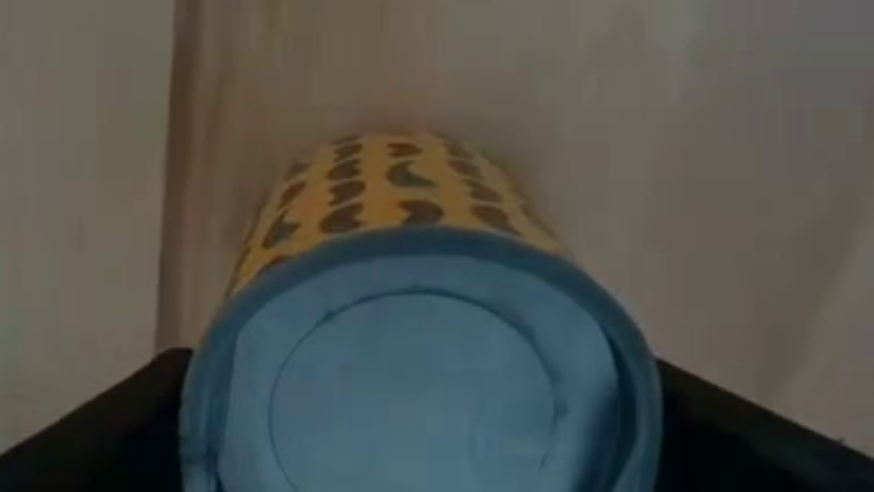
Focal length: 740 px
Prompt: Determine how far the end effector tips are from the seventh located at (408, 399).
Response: 1.2 centimetres

